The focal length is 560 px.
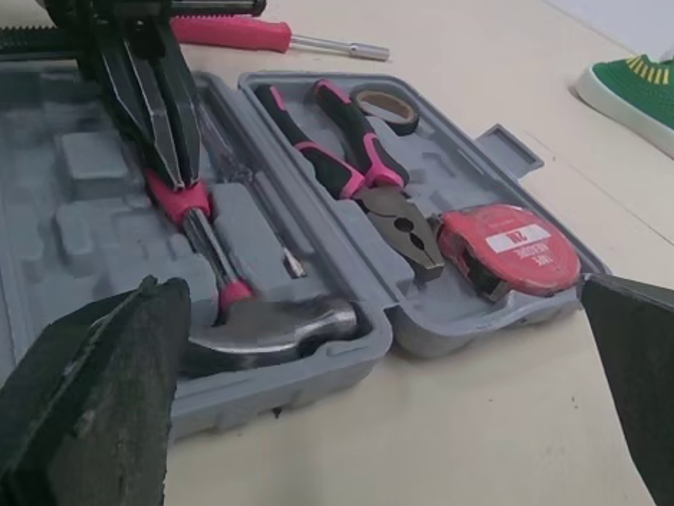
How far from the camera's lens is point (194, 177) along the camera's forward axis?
234mm

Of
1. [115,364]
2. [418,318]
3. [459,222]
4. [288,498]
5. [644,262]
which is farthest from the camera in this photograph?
[644,262]

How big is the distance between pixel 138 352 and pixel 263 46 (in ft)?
1.17

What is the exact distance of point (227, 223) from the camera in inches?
8.97

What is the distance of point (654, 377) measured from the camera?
0.08 metres

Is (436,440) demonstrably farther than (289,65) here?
No

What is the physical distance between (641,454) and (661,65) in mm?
479

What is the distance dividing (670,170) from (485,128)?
0.553 feet

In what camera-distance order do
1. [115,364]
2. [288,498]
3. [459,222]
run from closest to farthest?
[115,364], [288,498], [459,222]

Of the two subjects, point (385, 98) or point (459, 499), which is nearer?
point (459, 499)

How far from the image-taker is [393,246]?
0.25 metres

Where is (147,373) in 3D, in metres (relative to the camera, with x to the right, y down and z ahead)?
(-0.026, 0.016, 0.079)

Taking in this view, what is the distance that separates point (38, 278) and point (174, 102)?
0.298 ft

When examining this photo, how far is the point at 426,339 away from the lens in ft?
0.70

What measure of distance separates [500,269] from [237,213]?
0.376 feet

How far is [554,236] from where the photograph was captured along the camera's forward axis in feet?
0.90

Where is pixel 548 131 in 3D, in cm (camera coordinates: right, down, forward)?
(16.5, -9.5, 43.3)

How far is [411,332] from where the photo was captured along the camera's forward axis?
0.21 metres

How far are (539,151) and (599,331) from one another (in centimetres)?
33.4

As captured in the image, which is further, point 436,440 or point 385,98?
point 385,98

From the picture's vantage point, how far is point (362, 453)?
0.19 meters

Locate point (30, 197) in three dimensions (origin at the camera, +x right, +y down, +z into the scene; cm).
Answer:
(-11.5, -2.1, 21.4)

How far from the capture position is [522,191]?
301 mm
